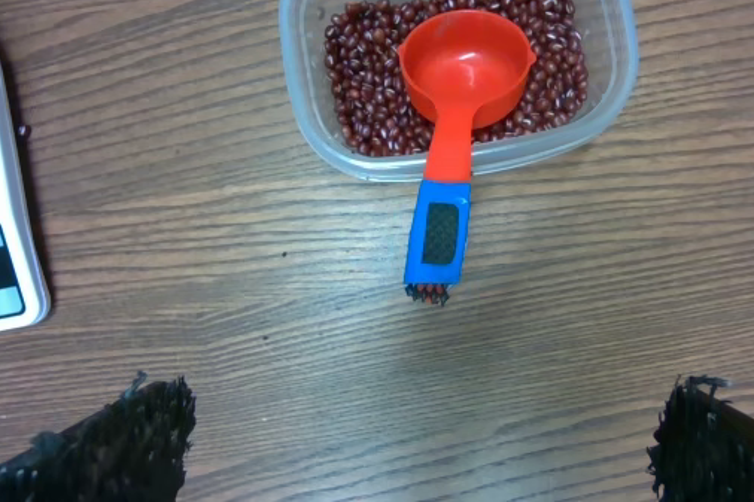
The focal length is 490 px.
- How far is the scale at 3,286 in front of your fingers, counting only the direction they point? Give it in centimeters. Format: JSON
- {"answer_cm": 16.4}
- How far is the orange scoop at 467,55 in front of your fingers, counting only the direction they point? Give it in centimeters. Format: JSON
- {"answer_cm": 20.9}
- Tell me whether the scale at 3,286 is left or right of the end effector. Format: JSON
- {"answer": "left"}
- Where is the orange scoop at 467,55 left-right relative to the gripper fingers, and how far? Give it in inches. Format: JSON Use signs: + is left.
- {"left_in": -0.7}
